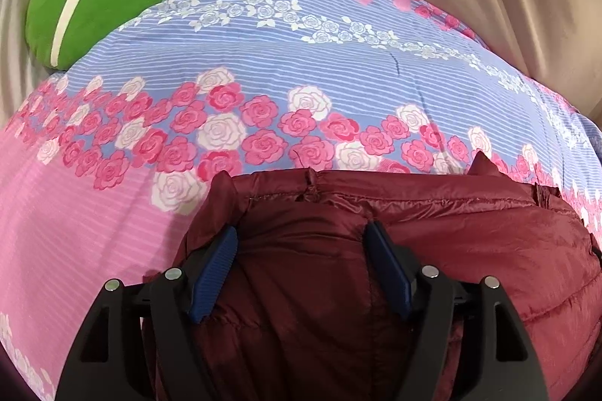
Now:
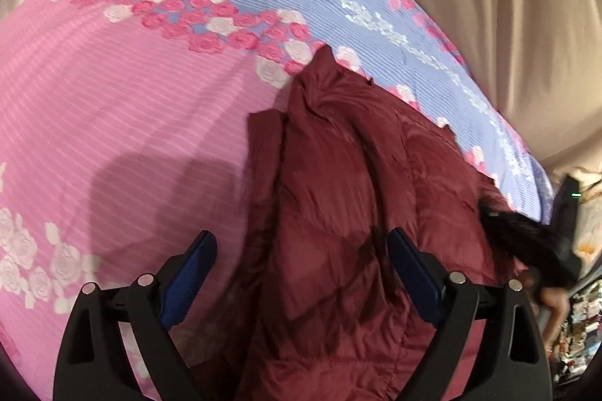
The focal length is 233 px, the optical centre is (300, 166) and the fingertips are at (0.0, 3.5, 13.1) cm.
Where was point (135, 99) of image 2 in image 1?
[58, 268]
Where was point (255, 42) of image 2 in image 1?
[160, 146]
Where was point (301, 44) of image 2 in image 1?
[225, 119]
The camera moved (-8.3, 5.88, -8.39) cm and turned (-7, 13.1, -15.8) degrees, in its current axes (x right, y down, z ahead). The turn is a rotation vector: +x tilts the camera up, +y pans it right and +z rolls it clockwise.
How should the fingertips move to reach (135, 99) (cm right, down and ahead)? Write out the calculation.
Match in image 1: (58, 268)
Lens distortion: too large to triangulate
Depth ≈ 12.9 cm
Right of the camera ≈ -11.6 cm
Down from the camera ≈ -4.7 cm
Offset = (right, down, depth) − fingertips = (-11.6, -4.7, 12.9) − (0.0, 3.5, 13.1) = (-11.6, -8.2, -0.2) cm
Between the fingers? no
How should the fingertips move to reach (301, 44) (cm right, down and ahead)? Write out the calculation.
Match in image 1: (225, 119)
Lens distortion: large, but it has little effect on this depth
Without the rotation = (225, 119) rotated by (7, -13.1, 15.8) degrees = (179, 52)
Parallax in x = 179 − 301 = -122 px
Pixels from centre = 179 − 300 = -121 px
Depth = (focal length × move right − pixels from centre × move ahead) / parallax = (233 × (-8.3) − (-121) × (-8.39)) / (-122) = (-1933.9 − 1015.19) / (-122) = -2949.09 / (-122) = 24.2 cm
Right of the camera ≈ 0.2 cm
Down from the camera ≈ -14.0 cm
Offset = (right, down, depth) − fingertips = (0.2, -14.0, 24.2) − (0.0, 3.5, 13.1) = (0.2, -17.5, 11.1) cm
Between the fingers? no
